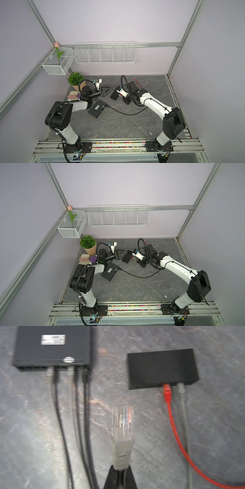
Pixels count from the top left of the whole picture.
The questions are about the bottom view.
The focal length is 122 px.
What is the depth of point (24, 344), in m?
0.256
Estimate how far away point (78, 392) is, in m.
0.263
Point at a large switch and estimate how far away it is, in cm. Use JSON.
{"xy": [52, 343], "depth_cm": 25.6}
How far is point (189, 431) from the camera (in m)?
0.250
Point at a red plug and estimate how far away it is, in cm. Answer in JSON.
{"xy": [167, 394], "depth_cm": 24.6}
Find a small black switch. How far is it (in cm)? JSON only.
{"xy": [162, 367], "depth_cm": 24.7}
